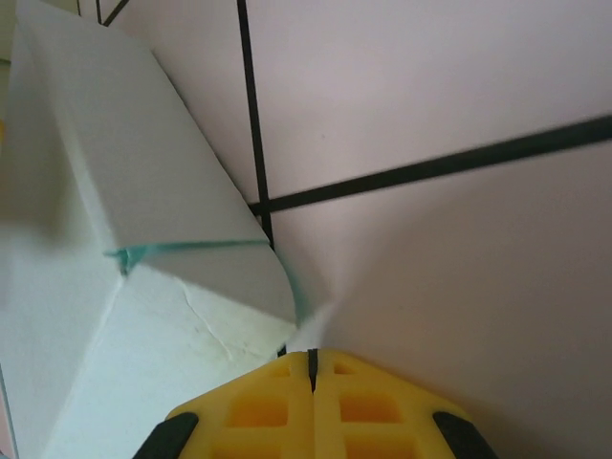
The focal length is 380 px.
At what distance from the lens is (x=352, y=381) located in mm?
73

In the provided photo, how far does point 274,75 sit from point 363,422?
0.285 ft

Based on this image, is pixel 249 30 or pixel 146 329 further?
pixel 249 30

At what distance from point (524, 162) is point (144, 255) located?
0.235ft

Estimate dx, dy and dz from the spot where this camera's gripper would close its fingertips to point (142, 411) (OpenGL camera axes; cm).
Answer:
(-4.7, -1.5, -1.0)

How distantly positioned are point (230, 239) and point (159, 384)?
0.042m

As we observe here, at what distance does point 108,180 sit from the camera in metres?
0.082

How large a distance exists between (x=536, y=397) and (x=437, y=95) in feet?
0.188

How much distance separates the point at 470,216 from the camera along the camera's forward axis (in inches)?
2.75

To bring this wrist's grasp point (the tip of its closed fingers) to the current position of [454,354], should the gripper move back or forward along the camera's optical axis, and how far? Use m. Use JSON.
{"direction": "back", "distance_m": 0.020}

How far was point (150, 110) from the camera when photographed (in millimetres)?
113

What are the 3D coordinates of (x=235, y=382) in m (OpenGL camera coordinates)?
(-0.014, -0.029, -0.074)

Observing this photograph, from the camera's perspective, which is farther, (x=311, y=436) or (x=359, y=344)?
(x=359, y=344)

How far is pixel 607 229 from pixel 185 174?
9.1 cm

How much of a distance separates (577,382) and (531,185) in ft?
0.107

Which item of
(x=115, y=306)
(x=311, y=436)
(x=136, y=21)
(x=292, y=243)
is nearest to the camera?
(x=311, y=436)

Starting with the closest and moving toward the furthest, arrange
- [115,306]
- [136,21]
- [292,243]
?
[115,306] < [292,243] < [136,21]

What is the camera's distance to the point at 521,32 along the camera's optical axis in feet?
0.206

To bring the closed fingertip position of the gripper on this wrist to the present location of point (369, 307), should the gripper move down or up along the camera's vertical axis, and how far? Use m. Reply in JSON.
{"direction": "up", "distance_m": 0.018}

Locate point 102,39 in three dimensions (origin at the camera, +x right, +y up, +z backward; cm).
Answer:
(-6.8, 6.5, -12.5)

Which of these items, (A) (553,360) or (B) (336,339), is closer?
(A) (553,360)

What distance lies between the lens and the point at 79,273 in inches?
3.41

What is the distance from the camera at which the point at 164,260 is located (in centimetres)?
7.7

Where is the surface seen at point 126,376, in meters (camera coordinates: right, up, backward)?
(-0.045, -0.036, -0.093)

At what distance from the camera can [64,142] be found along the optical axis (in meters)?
0.089

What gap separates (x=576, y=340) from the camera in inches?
2.36

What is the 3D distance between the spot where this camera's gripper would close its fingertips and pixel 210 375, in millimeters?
26
